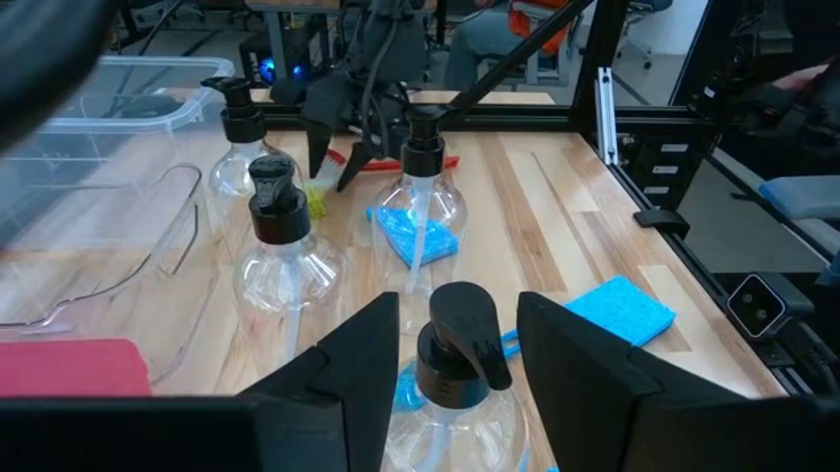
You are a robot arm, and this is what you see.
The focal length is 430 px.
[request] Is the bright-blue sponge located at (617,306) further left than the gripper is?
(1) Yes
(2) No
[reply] 2
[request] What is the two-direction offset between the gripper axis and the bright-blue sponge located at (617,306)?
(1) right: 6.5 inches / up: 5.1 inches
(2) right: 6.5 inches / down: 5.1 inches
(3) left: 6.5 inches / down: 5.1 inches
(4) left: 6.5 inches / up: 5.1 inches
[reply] 2
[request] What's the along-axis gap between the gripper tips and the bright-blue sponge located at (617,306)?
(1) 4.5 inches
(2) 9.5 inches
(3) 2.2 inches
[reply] 2
